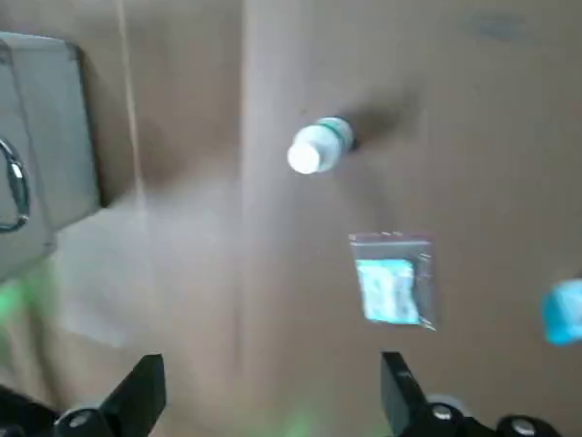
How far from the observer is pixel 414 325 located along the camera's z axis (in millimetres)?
481

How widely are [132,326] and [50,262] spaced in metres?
0.20

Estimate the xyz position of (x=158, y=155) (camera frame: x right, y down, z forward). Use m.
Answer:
(-0.185, -0.088, 0.526)

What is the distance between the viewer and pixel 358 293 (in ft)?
1.62

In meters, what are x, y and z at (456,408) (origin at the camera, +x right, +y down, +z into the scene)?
(0.044, 0.050, 0.096)

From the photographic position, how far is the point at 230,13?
416 mm

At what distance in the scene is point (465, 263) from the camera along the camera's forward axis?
0.43 meters

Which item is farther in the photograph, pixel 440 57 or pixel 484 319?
pixel 484 319

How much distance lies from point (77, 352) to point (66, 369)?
86mm

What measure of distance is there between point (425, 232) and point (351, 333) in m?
0.19

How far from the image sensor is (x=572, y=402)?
17.41 inches

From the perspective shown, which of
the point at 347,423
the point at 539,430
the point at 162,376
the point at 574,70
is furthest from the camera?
the point at 347,423

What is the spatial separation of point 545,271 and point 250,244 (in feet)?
1.18

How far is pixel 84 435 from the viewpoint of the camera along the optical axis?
89 millimetres

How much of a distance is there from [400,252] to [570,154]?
0.20 m

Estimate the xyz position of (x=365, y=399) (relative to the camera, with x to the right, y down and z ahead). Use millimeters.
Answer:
(114, 277, 561)

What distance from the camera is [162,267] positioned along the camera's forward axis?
0.61 m

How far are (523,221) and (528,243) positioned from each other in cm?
2.6

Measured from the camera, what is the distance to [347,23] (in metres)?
0.38

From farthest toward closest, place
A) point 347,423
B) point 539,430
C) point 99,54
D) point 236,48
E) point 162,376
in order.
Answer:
point 347,423 → point 99,54 → point 236,48 → point 162,376 → point 539,430

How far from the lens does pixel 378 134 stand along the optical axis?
0.41m

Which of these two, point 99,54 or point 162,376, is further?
point 99,54

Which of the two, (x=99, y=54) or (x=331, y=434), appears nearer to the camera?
(x=99, y=54)
